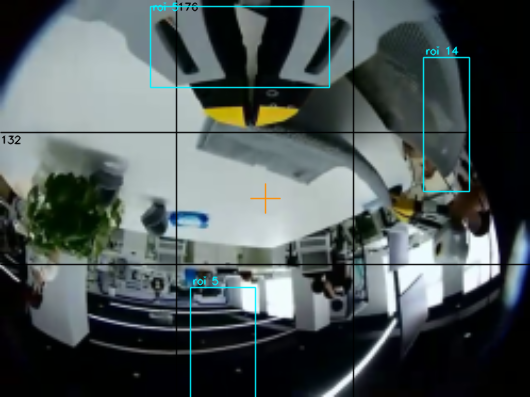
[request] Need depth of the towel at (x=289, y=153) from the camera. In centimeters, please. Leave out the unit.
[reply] 42.0
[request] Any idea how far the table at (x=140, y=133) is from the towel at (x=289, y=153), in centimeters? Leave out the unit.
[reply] 36.4
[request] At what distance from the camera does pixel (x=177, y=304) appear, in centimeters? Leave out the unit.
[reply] 547.9
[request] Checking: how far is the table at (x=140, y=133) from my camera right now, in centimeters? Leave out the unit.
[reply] 31.0
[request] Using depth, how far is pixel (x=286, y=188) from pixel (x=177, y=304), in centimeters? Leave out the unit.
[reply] 701.7
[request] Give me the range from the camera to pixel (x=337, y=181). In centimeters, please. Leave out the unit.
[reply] 54.1
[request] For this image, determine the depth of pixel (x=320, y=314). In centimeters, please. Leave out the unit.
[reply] 387.4
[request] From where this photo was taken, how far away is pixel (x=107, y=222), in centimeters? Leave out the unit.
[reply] 45.1
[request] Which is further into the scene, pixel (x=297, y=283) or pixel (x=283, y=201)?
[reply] pixel (x=297, y=283)
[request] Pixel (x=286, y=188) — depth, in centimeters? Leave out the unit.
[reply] 57.6
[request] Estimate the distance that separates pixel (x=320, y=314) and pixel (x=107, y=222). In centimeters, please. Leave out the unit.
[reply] 509.0
